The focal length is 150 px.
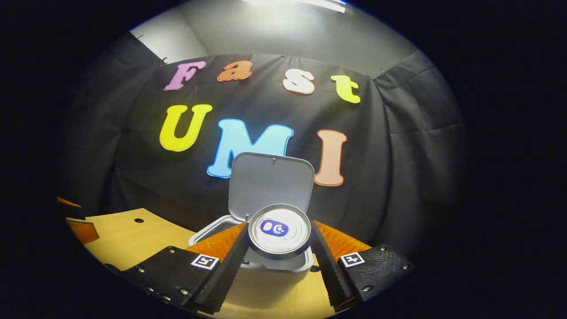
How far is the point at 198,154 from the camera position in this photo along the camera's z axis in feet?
1.789

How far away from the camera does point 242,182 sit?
12.12 inches

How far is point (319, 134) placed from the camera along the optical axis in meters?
0.618

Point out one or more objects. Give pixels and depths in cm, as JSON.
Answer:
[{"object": "lid", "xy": [270, 182], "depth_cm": 31.0}, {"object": "pop can", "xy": [279, 230], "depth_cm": 12.3}]

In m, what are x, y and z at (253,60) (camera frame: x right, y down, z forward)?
(-0.183, -0.740, 0.662)

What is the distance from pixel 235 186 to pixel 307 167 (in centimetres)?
17.2

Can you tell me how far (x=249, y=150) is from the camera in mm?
563

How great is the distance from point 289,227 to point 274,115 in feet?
1.897

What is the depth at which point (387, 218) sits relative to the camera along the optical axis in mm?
524

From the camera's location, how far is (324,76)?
2.245 ft

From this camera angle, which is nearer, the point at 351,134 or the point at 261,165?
the point at 261,165

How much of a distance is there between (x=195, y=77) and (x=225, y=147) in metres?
0.572

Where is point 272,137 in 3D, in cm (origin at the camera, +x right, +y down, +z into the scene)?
(-4.0, -12.3, 58.3)

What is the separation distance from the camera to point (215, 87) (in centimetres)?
59.7

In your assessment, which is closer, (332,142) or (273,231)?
(273,231)

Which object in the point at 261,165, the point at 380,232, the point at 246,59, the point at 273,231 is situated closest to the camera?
the point at 273,231

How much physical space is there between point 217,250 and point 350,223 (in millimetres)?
667

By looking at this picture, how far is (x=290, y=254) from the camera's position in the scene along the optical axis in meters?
0.105
